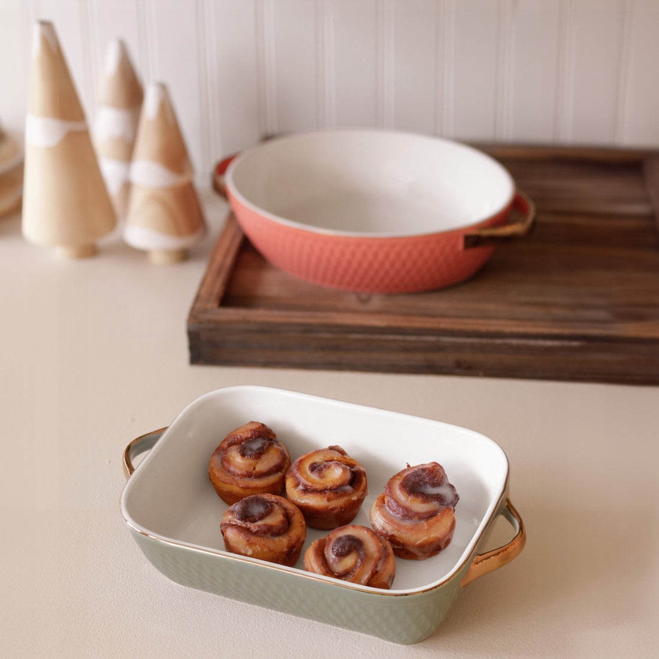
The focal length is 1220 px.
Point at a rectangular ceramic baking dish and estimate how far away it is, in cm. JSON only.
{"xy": [308, 426], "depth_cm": 95.7}
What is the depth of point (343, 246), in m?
1.145
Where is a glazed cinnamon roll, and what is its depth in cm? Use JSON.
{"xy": [417, 512], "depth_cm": 87.0}
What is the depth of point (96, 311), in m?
1.225
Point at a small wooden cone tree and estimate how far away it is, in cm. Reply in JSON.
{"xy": [162, 184], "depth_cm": 125.3}
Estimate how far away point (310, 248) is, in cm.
116.2
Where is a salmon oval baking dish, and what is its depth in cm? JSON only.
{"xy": [372, 208], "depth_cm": 134.5}
